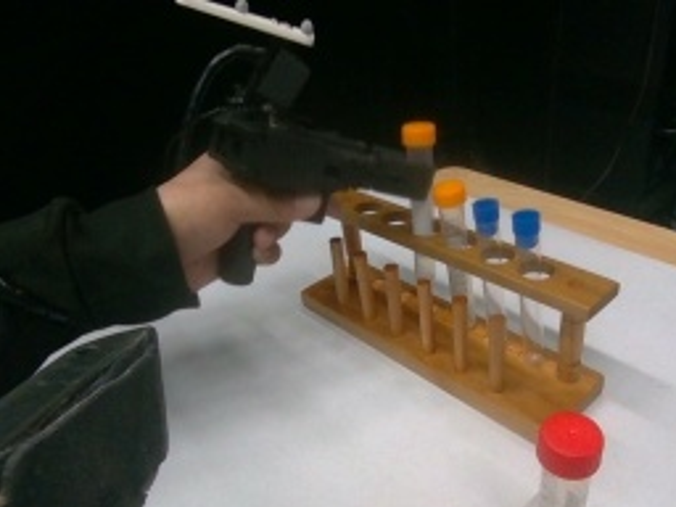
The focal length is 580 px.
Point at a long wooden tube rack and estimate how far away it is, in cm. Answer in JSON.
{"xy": [466, 349], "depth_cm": 37.2}
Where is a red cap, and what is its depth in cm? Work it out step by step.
Position in the image: (569, 439)
Opposite edges: (537, 446), (603, 446)
Span in the image = 603 - 537 = 66 px
Physical span: about 2.1 cm
Depth = focal length * physical span / span in the image = 580 * 2.1 / 66 = 18.5 cm
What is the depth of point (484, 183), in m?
0.721
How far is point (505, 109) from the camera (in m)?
1.729
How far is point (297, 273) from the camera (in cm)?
54.1
